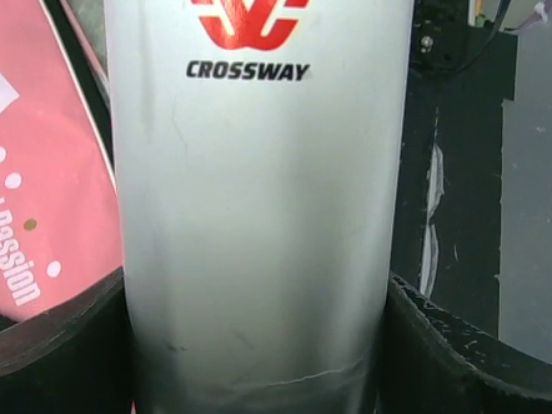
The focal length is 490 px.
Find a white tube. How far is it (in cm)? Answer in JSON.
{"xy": [257, 183], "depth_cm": 8.4}
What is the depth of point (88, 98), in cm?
35.1
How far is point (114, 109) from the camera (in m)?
0.09
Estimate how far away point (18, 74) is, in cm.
35.2
